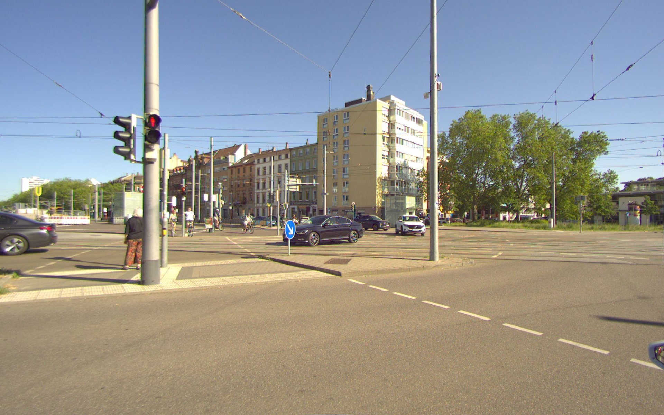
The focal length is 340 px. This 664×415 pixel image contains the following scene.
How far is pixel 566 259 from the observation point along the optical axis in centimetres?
1101

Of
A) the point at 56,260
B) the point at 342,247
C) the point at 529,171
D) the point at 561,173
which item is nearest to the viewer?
the point at 56,260

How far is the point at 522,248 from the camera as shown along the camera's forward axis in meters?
14.6

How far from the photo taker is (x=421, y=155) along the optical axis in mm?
74634

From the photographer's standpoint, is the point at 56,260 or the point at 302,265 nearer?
the point at 302,265

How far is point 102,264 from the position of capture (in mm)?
9492

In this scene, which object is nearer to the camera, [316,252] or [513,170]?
[316,252]

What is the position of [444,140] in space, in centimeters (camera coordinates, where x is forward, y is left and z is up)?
(6537, -2115, 1282)

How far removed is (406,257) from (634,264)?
6768 mm

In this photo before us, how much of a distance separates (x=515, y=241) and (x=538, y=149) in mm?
45837

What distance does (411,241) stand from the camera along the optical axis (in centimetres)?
1773

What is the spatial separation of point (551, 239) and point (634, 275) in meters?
12.9

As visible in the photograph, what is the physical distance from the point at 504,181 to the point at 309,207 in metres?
39.1

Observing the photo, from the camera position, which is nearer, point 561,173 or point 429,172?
point 429,172

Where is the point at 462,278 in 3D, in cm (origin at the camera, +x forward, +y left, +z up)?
(792, -297, -152)

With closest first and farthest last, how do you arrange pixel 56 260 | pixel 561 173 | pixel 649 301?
pixel 649 301, pixel 56 260, pixel 561 173

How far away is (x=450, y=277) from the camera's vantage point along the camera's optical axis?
7950 mm

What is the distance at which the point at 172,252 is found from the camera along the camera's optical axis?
39.5 feet

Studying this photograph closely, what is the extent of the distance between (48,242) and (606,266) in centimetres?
1817

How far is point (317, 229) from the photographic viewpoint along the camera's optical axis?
16364 millimetres

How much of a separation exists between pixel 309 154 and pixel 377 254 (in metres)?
66.9

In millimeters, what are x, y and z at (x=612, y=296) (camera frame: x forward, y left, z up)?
(6463, -5279, -1570)

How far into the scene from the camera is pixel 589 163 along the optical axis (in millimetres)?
67239
